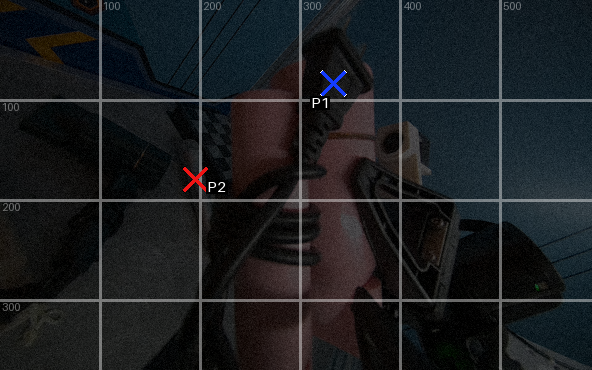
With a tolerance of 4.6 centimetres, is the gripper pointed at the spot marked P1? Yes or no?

No

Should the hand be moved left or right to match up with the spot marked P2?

Left

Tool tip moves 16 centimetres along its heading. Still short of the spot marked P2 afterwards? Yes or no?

Yes

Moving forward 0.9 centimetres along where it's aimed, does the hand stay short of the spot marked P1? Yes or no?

Yes

